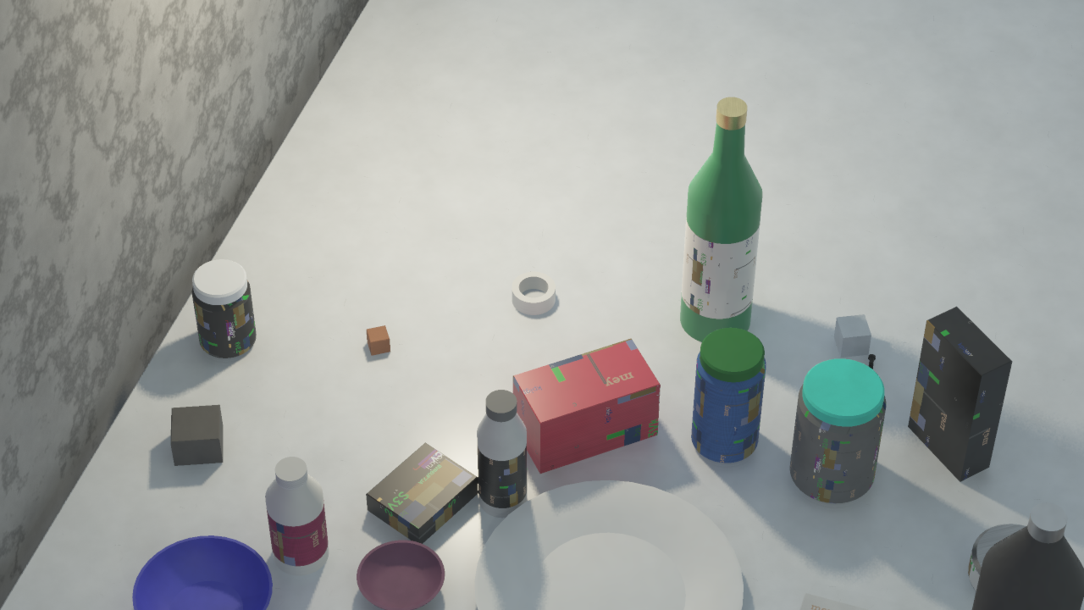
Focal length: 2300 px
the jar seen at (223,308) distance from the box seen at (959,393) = 2.5ft
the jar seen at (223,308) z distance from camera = 7.8ft
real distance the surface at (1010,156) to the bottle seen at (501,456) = 2.6ft
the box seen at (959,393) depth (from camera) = 7.4ft
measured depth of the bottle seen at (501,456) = 7.3ft
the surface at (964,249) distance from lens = 8.4ft
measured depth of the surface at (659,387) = 7.6ft
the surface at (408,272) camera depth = 8.3ft
